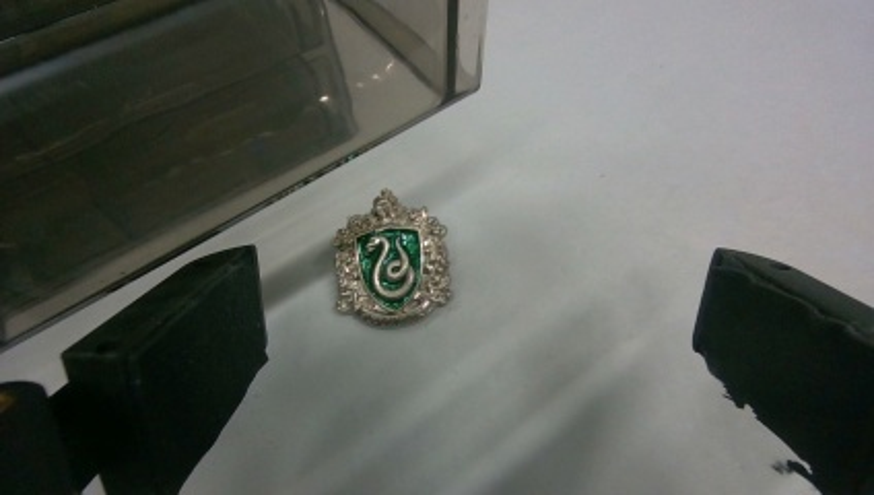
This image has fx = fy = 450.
the small metal badge at x=392, y=258 width estimate ... 32 mm
